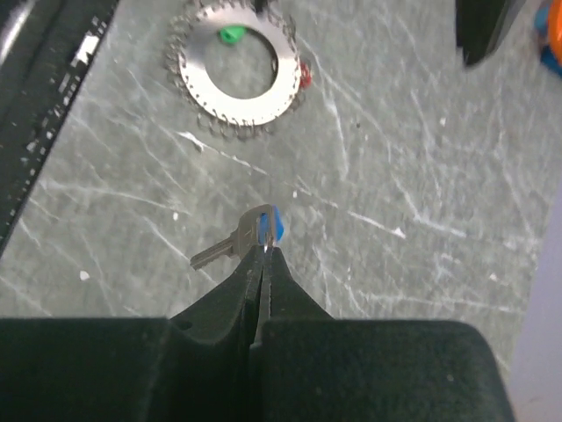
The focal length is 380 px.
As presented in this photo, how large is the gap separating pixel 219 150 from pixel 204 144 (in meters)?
0.02

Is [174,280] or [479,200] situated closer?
[174,280]

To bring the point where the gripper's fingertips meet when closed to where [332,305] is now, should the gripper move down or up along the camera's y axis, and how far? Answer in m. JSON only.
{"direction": "down", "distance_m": 0.101}

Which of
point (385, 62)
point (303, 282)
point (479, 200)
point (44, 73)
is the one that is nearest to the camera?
point (44, 73)

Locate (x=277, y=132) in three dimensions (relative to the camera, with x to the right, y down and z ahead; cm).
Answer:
(-0.4, -9.4, 45.5)

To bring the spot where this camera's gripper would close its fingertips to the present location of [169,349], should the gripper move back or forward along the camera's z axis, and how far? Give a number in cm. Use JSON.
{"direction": "back", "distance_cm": 11.4}

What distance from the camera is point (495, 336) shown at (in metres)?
0.59

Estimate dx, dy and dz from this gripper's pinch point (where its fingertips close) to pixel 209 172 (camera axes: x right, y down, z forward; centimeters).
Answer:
(-7.3, -6.1, 27.5)

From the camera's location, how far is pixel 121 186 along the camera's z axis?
390mm

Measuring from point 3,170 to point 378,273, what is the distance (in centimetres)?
43.7

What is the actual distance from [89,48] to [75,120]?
73 mm

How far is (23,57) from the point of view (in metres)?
0.35

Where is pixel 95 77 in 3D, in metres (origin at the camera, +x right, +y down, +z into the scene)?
(-0.187, -0.134, 0.380)

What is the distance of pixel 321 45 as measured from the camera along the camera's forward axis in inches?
18.78

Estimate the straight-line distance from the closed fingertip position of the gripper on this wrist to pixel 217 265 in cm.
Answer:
28.8

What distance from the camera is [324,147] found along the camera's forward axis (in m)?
0.48

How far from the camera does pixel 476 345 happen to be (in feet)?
0.11

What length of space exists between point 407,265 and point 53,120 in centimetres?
45.9

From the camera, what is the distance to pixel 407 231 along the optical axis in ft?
1.73

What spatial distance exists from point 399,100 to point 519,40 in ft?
0.89

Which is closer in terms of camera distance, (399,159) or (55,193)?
(55,193)

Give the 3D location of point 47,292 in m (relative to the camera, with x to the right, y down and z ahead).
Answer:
(-0.225, 0.078, 0.365)

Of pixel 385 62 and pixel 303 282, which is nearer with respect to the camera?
pixel 303 282

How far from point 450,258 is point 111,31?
20.52 inches

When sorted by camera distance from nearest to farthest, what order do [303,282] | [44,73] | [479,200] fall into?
[44,73] → [303,282] → [479,200]

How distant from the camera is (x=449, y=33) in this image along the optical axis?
0.56 meters

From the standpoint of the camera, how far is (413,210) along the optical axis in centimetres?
53.1
